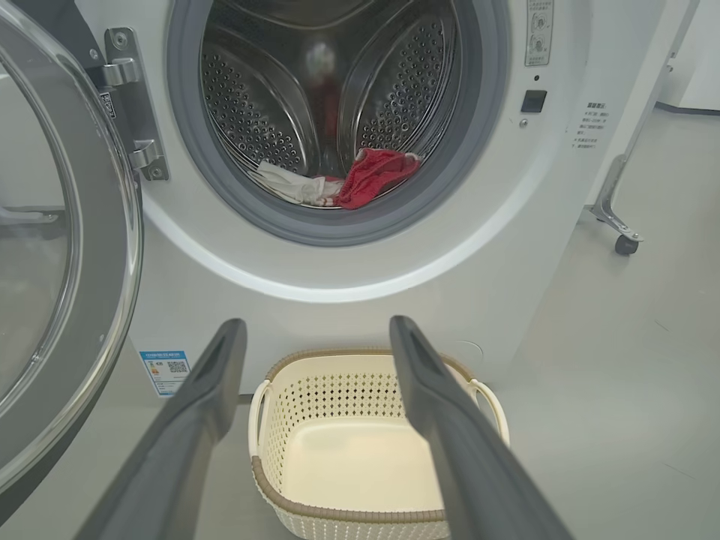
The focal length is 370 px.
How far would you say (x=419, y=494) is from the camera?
18.81 inches

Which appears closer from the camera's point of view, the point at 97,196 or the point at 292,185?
the point at 97,196

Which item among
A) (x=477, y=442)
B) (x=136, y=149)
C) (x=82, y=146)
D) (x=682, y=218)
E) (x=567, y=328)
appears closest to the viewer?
(x=477, y=442)

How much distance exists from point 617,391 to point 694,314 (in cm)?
37.4

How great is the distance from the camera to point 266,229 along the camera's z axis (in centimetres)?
40.8

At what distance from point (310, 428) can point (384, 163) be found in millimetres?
377

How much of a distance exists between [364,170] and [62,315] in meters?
0.347

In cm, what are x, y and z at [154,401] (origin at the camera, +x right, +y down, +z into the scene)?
(-31.5, 20.4, 53.1)

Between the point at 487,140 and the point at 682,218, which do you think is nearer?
the point at 487,140

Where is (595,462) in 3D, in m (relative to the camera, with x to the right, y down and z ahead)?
(0.325, 0.267, 0.552)

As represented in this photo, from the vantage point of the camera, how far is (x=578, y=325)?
0.795m

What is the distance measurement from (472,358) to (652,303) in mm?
573

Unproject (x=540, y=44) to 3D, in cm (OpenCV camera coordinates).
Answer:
(15.8, -19.9, 33.7)

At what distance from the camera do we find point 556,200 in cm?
42.1

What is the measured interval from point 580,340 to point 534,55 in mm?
585

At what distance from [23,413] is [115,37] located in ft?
0.960

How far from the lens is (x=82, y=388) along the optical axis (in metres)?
0.214

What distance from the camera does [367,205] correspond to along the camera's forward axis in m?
0.448

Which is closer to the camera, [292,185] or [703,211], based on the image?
[292,185]

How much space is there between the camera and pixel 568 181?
0.408 m

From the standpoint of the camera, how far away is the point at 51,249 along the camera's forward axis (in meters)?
0.231

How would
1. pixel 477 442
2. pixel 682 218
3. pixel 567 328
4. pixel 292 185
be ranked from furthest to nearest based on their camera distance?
pixel 682 218 > pixel 567 328 > pixel 292 185 > pixel 477 442

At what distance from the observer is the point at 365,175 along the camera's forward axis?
0.453 metres
